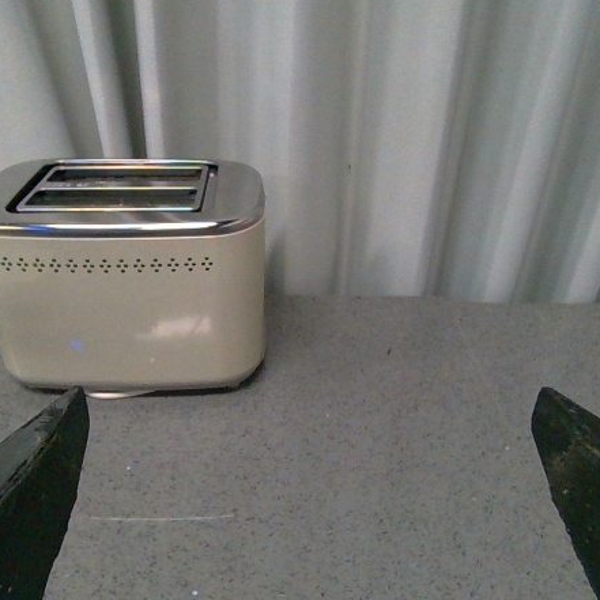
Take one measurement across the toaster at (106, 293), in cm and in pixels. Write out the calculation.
Physical span ≈ 22.4 cm
Edge pixels: (106, 159), (106, 396)
Span in the image = 396 - 159 = 237 px
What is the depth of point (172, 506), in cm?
40.4
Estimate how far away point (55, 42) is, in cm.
55.0
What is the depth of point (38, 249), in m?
0.417
